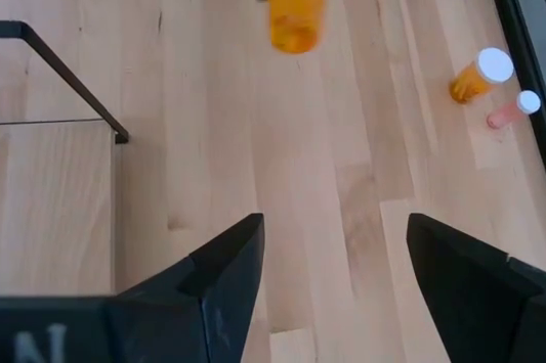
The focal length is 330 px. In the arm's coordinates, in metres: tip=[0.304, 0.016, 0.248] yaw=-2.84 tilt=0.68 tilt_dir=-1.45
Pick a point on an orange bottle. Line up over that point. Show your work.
Orange bottle: pixel (302, 34)
Where the gripper would land: (279, 267)
Error right in the image ~ -0.001 m
Error up in the image ~ 0.147 m
Image right, in the arm's axes = (cos(yaw), sin(yaw)) = (cos(-2.84), sin(-2.84)) = (-0.955, -0.297)
Image up, in the arm's axes = (-sin(yaw), cos(yaw)) = (0.297, -0.955)
Move = error right * image right + error up * image up = -0.001 * (-0.955, -0.297) + 0.147 * (0.297, -0.955) = (0.045, -0.140) m
Target = tip + move = (0.304, 0.016) + (0.045, -0.140) = (0.349, -0.124) m
Length of the move = sqrt(0.045**2 + (-0.140)**2) = 0.147 m
Lined up already (within 0.02 m)? 0.147 >= 0.02, so no
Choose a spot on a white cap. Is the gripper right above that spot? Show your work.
White cap: pixel (494, 62)
Where the gripper would land: (279, 267)
Error right in the image ~ 0.240 m
Error up in the image ~ 0.231 m
Image right, in the arm's axes = (cos(yaw), sin(yaw)) = (cos(-2.84), sin(-2.84)) = (-0.955, -0.297)
Image up, in the arm's axes = (-sin(yaw), cos(yaw)) = (0.297, -0.955)
Move = error right * image right + error up * image up = 0.240 * (-0.955, -0.297) + 0.231 * (0.297, -0.955) = (-0.161, -0.292) m
Target = tip + move = (0.304, 0.016) + (-0.161, -0.292) = (0.143, -0.276) m
Length of the move = sqrt((-0.161)**2 + (-0.292)**2) = 0.333 m
Lined up (within 0.02 m)? 0.333 >= 0.02, so no
